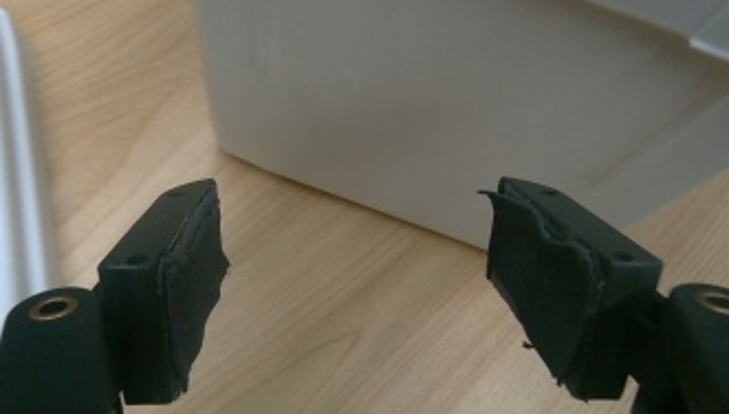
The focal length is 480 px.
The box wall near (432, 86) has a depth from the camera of 13 cm.
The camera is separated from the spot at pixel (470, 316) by 19 cm.
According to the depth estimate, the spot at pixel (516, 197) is 10 cm from the camera.
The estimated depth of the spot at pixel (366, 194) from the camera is 19 cm.
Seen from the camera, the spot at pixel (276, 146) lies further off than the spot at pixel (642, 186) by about 4 cm.
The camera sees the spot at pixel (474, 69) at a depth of 12 cm.
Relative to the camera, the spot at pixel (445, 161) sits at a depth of 16 cm.
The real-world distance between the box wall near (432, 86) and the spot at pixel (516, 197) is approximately 4 cm.
